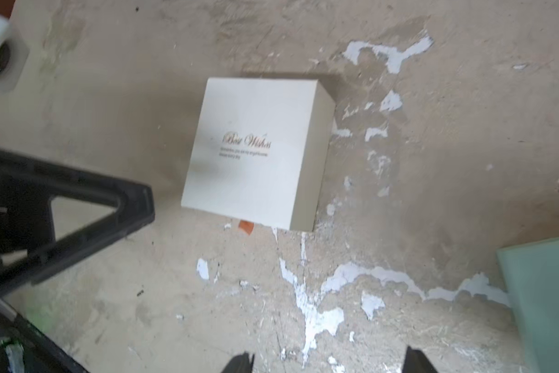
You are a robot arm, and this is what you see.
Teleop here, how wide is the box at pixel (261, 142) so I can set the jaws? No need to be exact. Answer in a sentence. Edge to edge, the box at pixel (261, 142) spans 10 cm.
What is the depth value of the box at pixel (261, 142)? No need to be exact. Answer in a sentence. Looking through the camera, the box at pixel (261, 142) is about 21 cm away.
